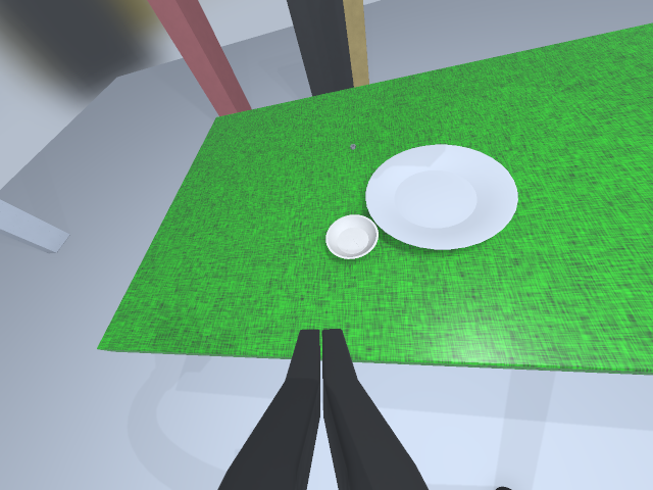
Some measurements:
Question: How far is the plate @ (442,197) from where the picture was taken, in millimeters? A rough figure will do.
Answer: 362mm

Question: Depth comparison between the bowl @ (352,237) and the point at (562,405): which is farther?
Answer: the point at (562,405)

Question: Estimate depth: the point at (648,57). Report lengths in millimeters. A rough figure will do.
Answer: 420mm

Question: Does the point at (431,226) fall at a range of less than 500mm from the camera? True or false?
Answer: true

Question: How far does the camera sit from the point at (597,424), in millimeters? A rough figure will do.
Answer: 802mm

Question: Can you measure the plate @ (442,197) to the bowl @ (352,237), in millimeters? A rough figure will do.
Answer: 148mm

Question: How far does the point at (43,371) lie from the point of view of this shot, in millimeters? A rough figure will do.
Answer: 1424mm

Question: If I'm looking through this camera, how far away is the point at (543,427), in millimeters? A rough figure will do.
Answer: 828mm

